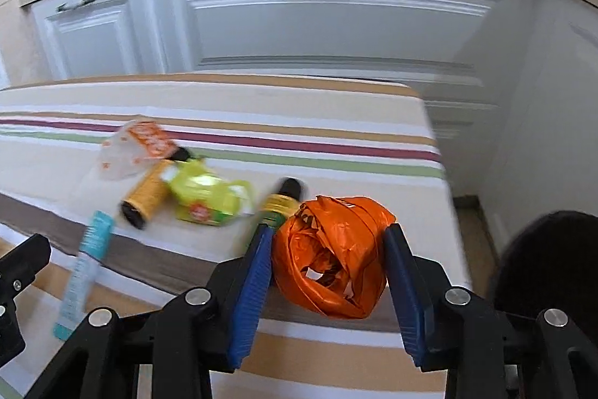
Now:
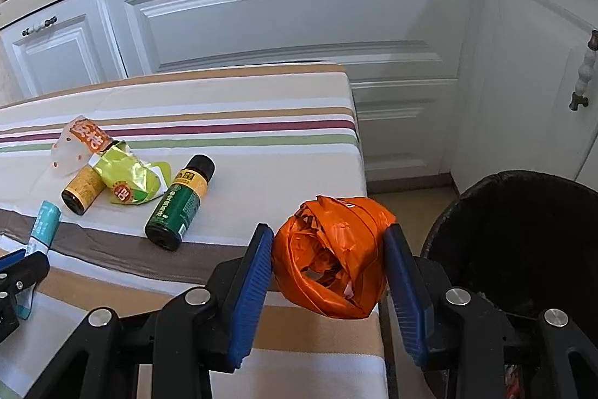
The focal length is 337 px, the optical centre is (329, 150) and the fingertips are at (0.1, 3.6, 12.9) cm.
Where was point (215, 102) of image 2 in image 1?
[287, 114]
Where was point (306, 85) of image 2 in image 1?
[384, 108]
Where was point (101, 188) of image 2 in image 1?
[167, 201]
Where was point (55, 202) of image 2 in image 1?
[108, 212]
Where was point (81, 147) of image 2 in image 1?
[138, 149]
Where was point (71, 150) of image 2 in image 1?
[126, 151]
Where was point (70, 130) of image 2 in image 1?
[128, 129]
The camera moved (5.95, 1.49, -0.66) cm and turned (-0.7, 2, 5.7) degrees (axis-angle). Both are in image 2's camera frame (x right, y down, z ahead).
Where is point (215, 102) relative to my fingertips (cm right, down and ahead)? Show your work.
Match in image 1: (287, 114)
Lens distortion: too large to triangulate
Estimated depth ≈ 31.6 cm
Right of the camera ≈ -11.3 cm
Down from the camera ≈ -4.8 cm
Offset = (right, down, depth) - fingertips = (-11.3, -4.8, 31.6) - (0.1, 3.6, 12.9) = (-11.4, -8.4, 18.7) cm
If I closed now, would that point be between the fingertips? no
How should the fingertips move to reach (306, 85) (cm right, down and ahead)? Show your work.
Match in image 1: (384, 108)
Lens distortion: small
With the camera's turn undone = (384, 108) rotated by (0.7, -2, -5.7) degrees = (367, 99)
Parallax in x = 367 - 306 = 61 px
Pixels from centre = 367 - 329 = 38 px
Depth = (focal length * move right - pixels from centre * move ahead) / parallax = (337 * 5.95 - 38 * (-0.66)) / 61 = (2005.15 - (-25.08)) / 61 = 2030.23 / 61 = 33.3 cm
Right of the camera ≈ -2.4 cm
Down from the camera ≈ -6.6 cm
Offset = (right, down, depth) - fingertips = (-2.4, -6.6, 33.3) - (0.1, 3.6, 12.9) = (-2.5, -10.2, 20.4) cm
If I closed now, would that point be between the fingertips? no
